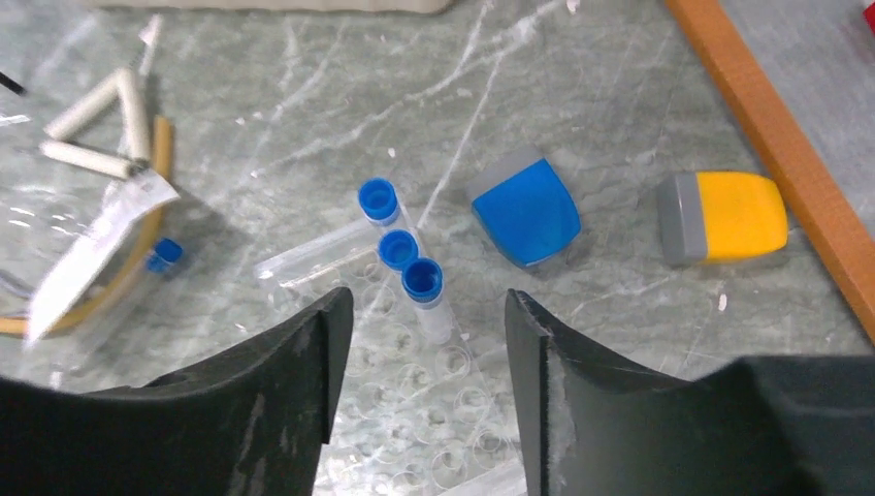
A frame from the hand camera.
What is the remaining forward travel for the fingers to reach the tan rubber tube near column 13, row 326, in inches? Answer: 1.4 inches
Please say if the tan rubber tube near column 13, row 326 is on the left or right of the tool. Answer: left
